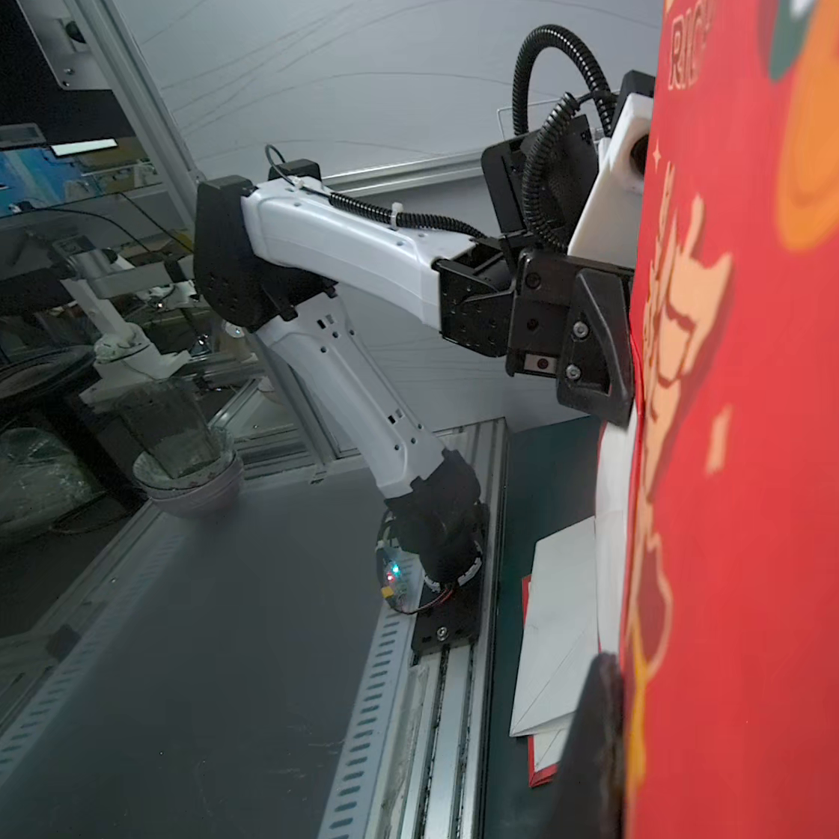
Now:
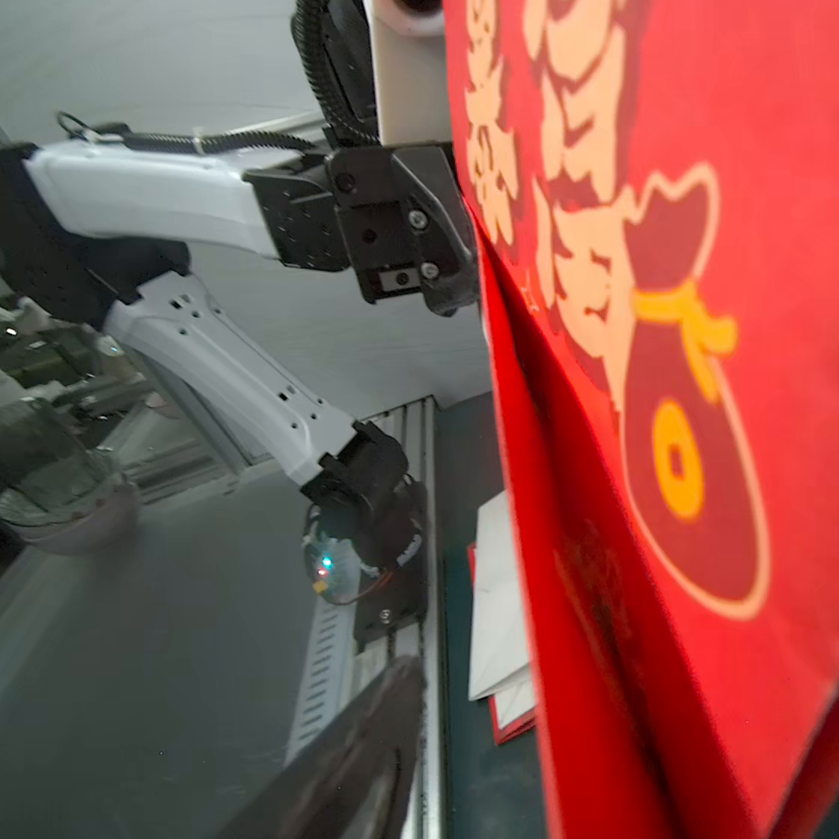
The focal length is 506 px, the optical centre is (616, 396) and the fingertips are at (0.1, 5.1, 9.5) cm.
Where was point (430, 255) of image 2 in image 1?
[579, 361]
